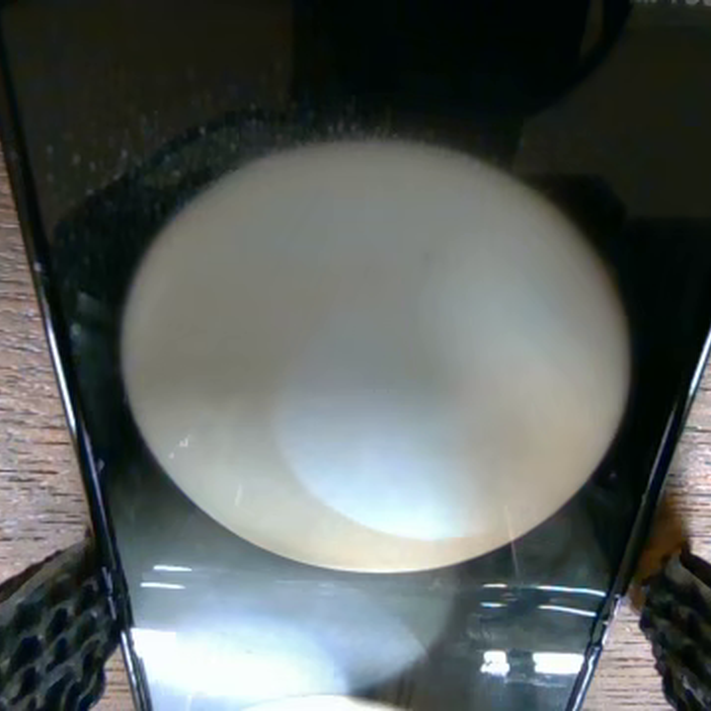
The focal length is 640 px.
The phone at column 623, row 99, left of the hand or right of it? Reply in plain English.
Aligning the TCP with the phone at column 623, row 99 requires a shift to the right.

